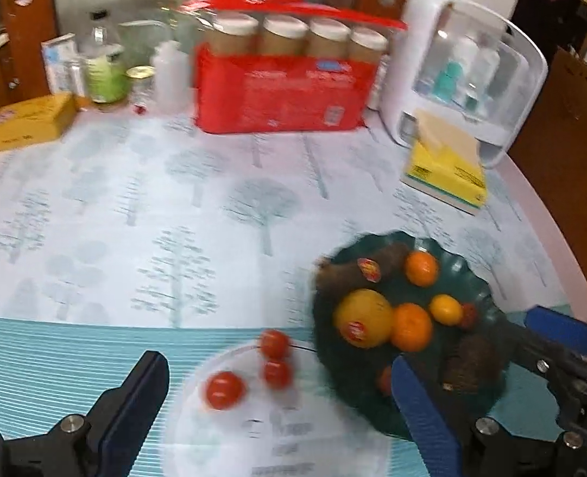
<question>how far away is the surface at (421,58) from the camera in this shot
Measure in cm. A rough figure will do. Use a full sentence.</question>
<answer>Along the camera's viewing axis, the surface at (421,58) is 43 cm out.</answer>
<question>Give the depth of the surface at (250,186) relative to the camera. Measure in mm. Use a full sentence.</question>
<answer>From where the picture was taken, the surface at (250,186) is about 437 mm away.</answer>
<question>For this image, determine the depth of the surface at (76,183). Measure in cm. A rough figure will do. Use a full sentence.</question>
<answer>The estimated depth of the surface at (76,183) from the camera is 40 cm.</answer>
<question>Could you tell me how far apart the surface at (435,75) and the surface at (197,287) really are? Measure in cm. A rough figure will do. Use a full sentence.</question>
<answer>The surface at (197,287) lies at a distance from the surface at (435,75) of about 57 cm.</answer>
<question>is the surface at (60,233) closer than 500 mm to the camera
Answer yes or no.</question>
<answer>Yes</answer>
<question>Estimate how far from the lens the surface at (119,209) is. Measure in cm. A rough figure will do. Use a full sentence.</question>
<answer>Measured from the camera, the surface at (119,209) is 38 cm away.</answer>
